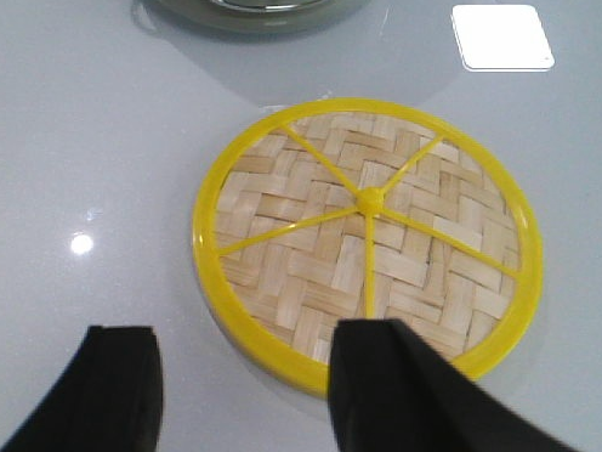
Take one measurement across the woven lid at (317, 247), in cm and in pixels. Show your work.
Actual span ≈ 21.8 cm
Endpoints: (196, 261), (534, 223)
Span in pixels = √((534 − 196)² + (261 − 223)²) = 340 px
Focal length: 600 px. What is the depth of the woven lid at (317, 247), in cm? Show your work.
Depth = focal length × actual span ÷ span in pixels = 600 × 21.8 ÷ 340 = 38.5 cm
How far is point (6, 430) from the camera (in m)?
0.338
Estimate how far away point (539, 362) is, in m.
0.359
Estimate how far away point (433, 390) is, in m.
0.084
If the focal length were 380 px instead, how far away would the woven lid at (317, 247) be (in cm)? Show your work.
Depth = focal length × actual span ÷ span in pixels = 380 × 21.8 ÷ 340 = 24.4 cm
